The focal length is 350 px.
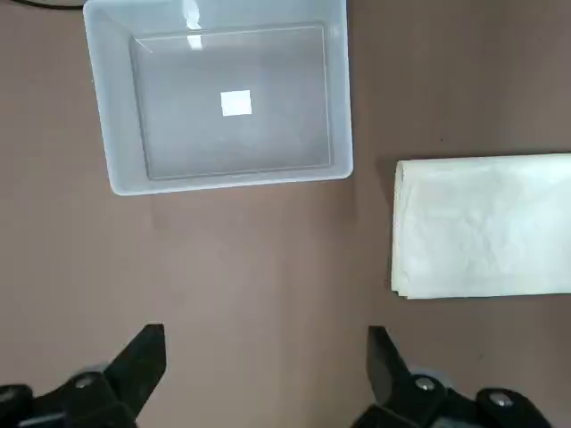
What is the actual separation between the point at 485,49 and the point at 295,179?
36.7cm

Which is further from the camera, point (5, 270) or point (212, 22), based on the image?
point (5, 270)

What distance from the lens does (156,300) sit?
1.914 feet

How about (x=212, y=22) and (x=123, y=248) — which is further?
(x=123, y=248)

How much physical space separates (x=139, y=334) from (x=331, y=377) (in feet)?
1.81

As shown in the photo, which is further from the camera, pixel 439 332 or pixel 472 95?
pixel 439 332

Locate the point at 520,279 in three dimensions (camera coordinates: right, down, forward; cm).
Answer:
(39.3, 10.2, 57.8)

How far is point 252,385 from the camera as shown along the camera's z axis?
60.8cm

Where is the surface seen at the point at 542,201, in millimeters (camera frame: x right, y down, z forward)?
(413, -28, 556)

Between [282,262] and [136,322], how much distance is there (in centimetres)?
27.0

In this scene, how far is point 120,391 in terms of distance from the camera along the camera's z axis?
107 millimetres

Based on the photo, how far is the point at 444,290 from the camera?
58.2 centimetres

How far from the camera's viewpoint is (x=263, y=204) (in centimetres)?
56.3

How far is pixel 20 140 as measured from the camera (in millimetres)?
540

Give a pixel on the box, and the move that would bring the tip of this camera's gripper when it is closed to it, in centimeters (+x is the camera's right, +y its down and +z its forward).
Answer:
(227, 181), offset (-7.6, -10.3, 32.9)

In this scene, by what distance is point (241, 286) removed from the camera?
582 millimetres

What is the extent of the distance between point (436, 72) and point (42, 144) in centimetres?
62.9

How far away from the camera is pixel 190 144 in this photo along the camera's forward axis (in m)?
0.55
